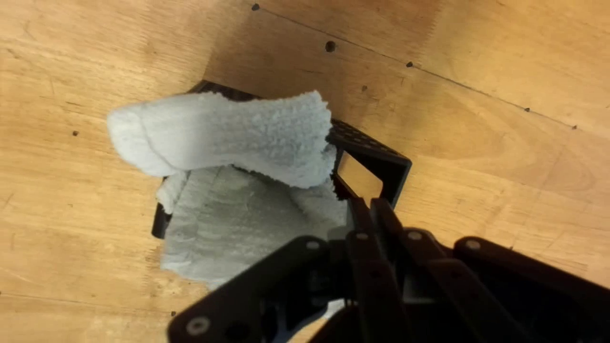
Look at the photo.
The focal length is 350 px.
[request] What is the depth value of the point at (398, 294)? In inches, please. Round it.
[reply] 4 in
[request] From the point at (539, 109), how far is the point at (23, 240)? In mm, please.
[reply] 515 mm
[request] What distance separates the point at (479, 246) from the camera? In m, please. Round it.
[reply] 0.12 m
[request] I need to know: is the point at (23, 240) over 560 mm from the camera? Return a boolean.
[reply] false
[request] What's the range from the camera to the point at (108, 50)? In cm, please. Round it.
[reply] 27 cm
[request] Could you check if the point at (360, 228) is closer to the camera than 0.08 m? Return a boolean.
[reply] false
